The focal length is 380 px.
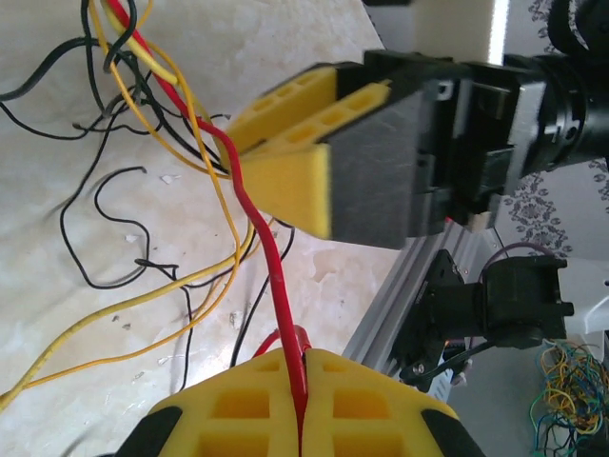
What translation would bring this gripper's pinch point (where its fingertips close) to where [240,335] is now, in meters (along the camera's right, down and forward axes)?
(-0.044, 0.043, 0.186)

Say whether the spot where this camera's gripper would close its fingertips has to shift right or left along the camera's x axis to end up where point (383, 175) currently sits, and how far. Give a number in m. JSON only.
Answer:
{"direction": "right", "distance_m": 0.028}

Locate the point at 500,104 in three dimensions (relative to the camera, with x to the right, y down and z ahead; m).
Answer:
(0.067, -0.042, 0.123)

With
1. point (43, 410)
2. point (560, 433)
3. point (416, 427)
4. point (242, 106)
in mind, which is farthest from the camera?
point (560, 433)

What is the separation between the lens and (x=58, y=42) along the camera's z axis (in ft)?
0.776

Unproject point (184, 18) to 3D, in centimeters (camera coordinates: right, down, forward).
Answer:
(-9.6, -17.9, 31.1)

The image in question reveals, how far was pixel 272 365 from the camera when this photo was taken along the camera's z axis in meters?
0.082

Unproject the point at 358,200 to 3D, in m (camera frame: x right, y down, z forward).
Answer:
(0.020, -0.011, 0.128)

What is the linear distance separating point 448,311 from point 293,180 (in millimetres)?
367

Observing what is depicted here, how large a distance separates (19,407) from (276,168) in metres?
0.181

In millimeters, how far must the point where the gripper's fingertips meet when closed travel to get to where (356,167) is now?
64

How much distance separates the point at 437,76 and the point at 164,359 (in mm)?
219

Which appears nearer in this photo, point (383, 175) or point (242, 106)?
point (383, 175)

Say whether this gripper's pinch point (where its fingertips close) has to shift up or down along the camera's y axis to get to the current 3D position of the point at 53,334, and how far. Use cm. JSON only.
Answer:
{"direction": "down", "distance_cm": 2.2}

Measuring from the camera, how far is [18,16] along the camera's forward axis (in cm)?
22.5

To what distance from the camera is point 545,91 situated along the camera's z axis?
6.11 inches

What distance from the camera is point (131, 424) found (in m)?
0.217

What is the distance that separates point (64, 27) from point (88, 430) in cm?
24.8

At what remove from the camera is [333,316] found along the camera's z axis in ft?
1.157

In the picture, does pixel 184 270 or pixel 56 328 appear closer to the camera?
pixel 56 328

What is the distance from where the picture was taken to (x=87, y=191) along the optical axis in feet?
0.751

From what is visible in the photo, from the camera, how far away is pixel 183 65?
29.9cm

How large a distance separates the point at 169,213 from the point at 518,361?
2.120 ft

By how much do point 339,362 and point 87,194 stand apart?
8.21 inches

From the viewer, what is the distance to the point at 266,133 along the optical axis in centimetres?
16.3

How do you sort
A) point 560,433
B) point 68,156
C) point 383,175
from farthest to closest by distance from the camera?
point 560,433, point 68,156, point 383,175

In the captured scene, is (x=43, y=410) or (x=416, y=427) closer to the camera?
(x=416, y=427)
